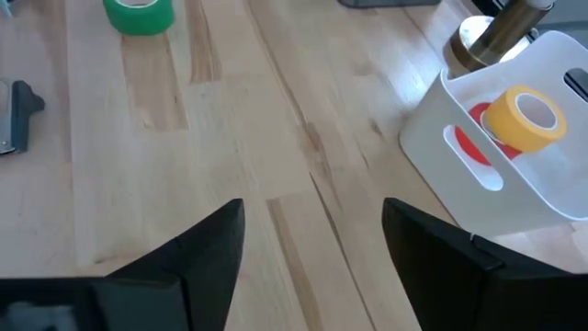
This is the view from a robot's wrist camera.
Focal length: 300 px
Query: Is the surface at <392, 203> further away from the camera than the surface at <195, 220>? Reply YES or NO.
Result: NO
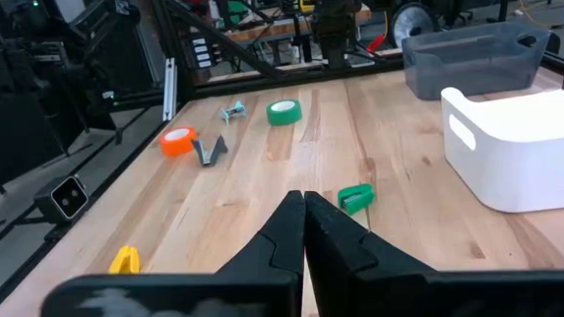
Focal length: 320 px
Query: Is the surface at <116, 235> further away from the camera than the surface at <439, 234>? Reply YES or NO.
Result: YES
